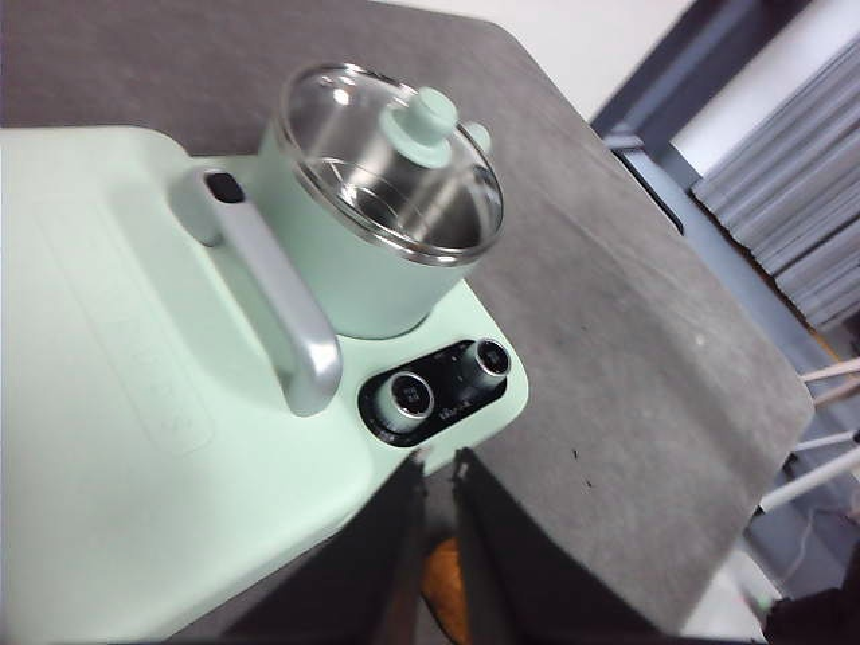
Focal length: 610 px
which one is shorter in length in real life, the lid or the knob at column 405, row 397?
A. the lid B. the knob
B
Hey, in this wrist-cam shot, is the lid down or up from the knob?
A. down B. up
B
